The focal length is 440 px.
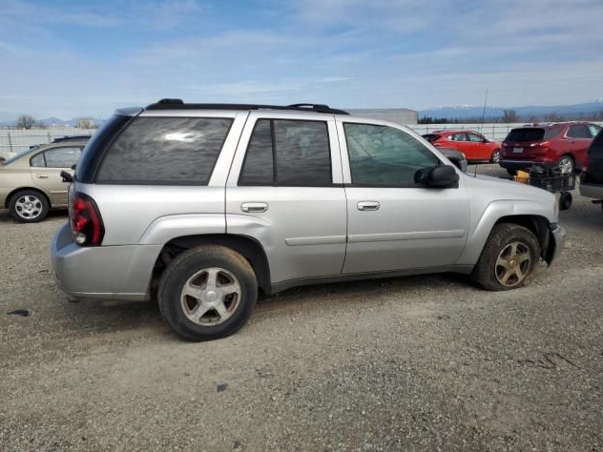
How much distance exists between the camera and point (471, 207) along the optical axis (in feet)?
13.2

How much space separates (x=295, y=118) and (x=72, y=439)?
2.62m

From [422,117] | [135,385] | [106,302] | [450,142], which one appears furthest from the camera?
[422,117]

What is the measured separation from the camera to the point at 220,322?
339 centimetres

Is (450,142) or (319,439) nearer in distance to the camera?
(319,439)

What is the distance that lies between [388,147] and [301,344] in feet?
6.02

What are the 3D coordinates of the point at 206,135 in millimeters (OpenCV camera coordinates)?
(-711, -676, 3327)

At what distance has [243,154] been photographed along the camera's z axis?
338cm

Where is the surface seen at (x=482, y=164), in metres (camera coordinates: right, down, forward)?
(7.76, -2.64, 19.09)

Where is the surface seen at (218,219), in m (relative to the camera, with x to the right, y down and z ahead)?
(-0.60, -0.05, 3.24)

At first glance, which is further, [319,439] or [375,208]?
[375,208]

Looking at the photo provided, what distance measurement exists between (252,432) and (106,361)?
134cm

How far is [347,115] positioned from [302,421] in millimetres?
2501

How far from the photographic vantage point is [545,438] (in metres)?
2.33

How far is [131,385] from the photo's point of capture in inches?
111

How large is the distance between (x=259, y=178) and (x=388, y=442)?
200 centimetres

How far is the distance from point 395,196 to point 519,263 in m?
1.62

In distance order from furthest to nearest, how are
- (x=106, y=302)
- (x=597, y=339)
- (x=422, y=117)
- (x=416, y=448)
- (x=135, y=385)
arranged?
(x=422, y=117), (x=106, y=302), (x=597, y=339), (x=135, y=385), (x=416, y=448)

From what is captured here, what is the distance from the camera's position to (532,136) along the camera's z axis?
12618mm

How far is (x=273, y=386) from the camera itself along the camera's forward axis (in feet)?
9.21

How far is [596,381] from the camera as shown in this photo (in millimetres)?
2823

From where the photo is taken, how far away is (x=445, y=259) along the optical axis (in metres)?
4.11
